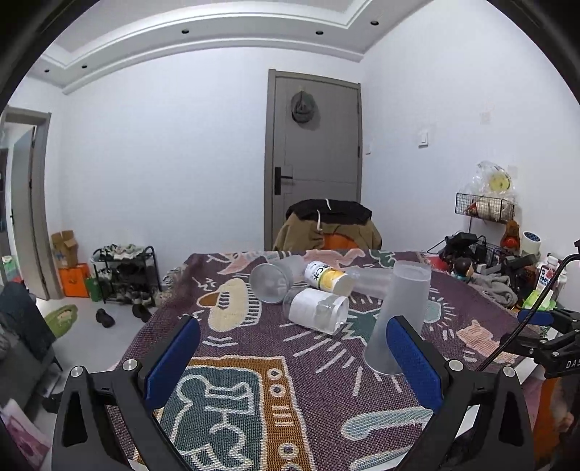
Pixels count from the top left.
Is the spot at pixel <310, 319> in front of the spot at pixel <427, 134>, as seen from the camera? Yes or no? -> yes
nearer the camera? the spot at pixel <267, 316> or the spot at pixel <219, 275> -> the spot at pixel <267, 316>
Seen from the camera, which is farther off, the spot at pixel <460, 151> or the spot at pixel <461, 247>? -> the spot at pixel <460, 151>
